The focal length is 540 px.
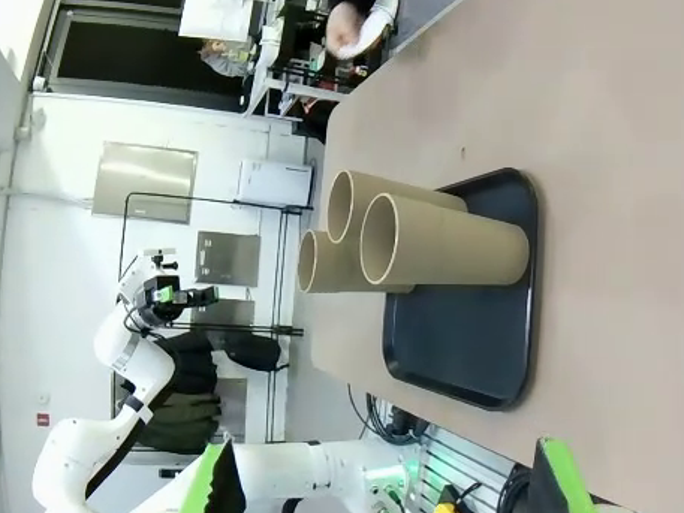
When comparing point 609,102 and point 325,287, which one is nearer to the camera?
point 609,102

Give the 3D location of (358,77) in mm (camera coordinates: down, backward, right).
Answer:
(-1131, -3281, 94)

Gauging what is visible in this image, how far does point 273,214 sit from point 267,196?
177mm

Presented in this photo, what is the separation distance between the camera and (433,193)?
643mm

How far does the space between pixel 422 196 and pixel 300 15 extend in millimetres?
2951

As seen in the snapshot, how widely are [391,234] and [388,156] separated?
387mm

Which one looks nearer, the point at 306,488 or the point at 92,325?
the point at 306,488

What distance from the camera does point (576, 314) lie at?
0.46 m

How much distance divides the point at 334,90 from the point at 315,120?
0.34 metres

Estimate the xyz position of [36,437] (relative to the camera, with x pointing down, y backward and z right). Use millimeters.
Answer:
(1415, -3765, -2523)

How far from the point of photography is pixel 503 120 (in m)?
0.60

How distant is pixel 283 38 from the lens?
305.8cm

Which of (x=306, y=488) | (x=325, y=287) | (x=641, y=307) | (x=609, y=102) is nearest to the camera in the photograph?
(x=641, y=307)

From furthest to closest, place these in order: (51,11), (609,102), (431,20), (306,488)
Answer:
1. (51,11)
2. (431,20)
3. (306,488)
4. (609,102)

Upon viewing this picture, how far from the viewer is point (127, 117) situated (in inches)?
159.96

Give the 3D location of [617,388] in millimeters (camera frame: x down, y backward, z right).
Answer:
(107, -403, 231)

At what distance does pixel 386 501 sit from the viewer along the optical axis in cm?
96.4

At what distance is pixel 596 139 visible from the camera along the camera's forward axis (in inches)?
18.03

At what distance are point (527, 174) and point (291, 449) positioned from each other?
684mm

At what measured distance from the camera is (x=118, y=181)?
4.05 m

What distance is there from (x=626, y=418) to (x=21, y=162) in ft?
14.55

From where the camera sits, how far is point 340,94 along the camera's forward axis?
329.5 centimetres
